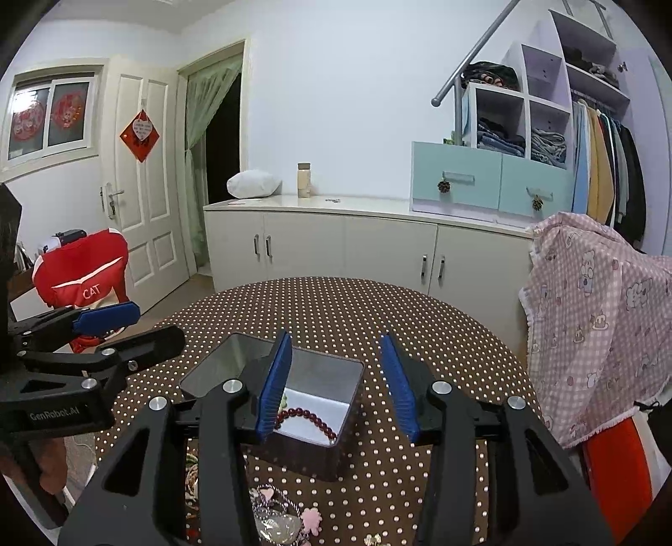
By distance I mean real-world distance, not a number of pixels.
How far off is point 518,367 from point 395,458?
21.3 centimetres

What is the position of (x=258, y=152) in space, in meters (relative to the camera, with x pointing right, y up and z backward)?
(-0.501, 0.792, -1.505)

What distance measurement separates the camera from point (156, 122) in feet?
4.60

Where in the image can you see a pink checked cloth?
(597, 319)

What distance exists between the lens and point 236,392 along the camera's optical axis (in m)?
0.07

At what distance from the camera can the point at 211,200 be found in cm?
227.0

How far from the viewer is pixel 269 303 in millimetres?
440

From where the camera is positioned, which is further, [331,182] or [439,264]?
[331,182]

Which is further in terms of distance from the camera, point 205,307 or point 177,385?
point 205,307

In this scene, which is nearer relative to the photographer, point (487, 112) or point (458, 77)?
point (458, 77)

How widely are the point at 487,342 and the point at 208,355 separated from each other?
360 mm

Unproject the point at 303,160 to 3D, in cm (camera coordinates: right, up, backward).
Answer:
(-18.8, 67.3, -142.6)

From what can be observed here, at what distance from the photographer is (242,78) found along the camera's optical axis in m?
1.31

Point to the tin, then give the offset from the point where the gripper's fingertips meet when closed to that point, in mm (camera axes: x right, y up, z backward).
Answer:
(319, 378), offset (-16, -65, -110)

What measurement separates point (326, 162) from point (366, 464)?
1450 mm

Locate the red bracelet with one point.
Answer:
[309,420]

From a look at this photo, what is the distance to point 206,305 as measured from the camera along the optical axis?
1.396ft

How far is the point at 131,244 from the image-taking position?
142.9 centimetres

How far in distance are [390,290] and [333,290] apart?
110 mm

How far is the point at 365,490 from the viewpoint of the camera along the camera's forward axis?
0.16 metres
